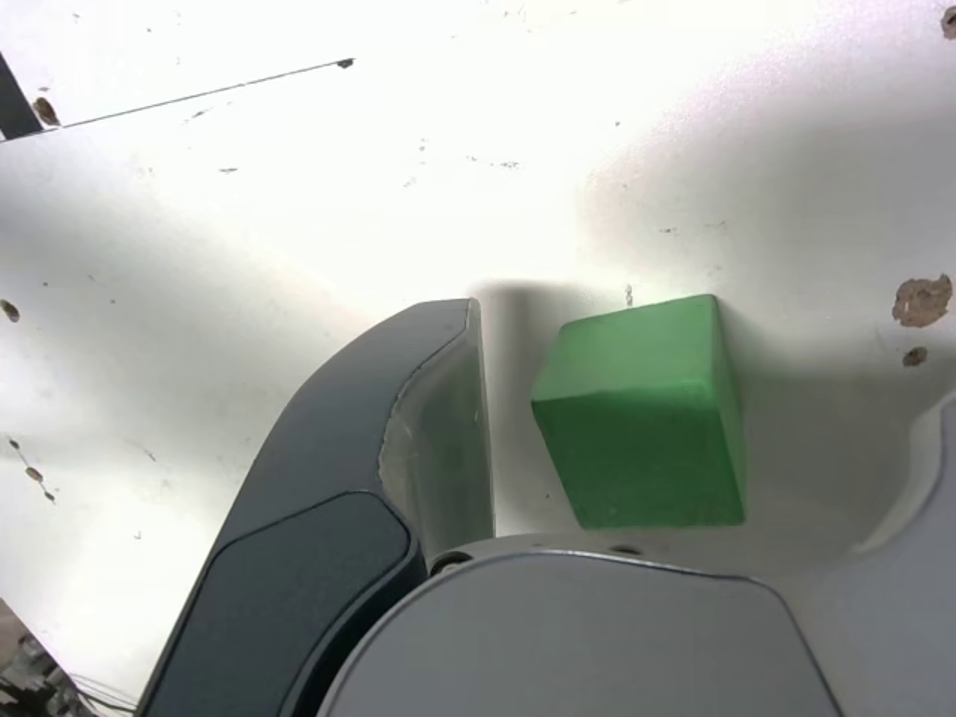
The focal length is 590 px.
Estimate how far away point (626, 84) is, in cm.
12.7
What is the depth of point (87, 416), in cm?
26.9
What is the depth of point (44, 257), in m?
0.22
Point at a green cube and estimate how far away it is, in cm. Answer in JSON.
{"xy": [635, 404], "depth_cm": 11.9}
